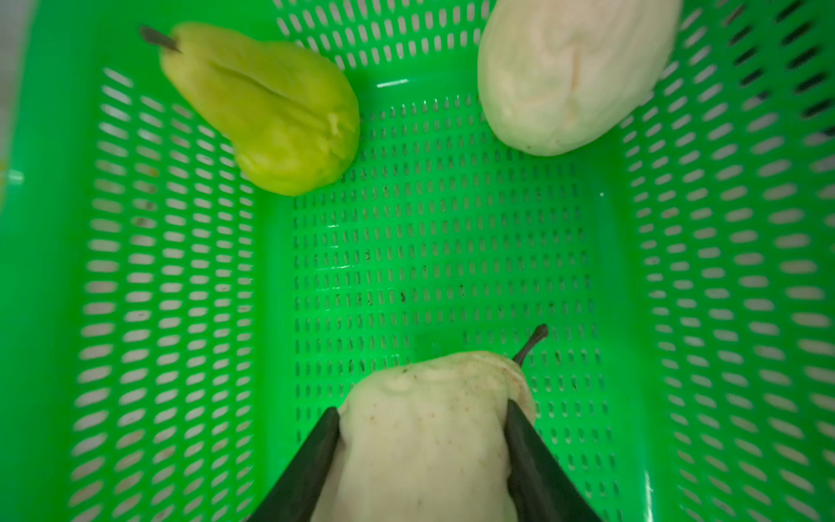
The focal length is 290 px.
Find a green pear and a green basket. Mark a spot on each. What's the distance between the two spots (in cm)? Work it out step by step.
Green pear: pixel (271, 93), depth ≈ 12.1 cm
Green basket: pixel (204, 303), depth ≈ 14.2 cm
Difference across the image ≈ 9.5 cm
Depth difference = 14.2 - 12.1 = 2.1 cm
Straight-line distance = √(difference across the image² + depth difference²) = √(9.5² + 2.1²) = 9.7 cm
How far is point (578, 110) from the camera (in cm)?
11.5
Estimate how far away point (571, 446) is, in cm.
14.6
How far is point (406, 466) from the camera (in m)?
0.07
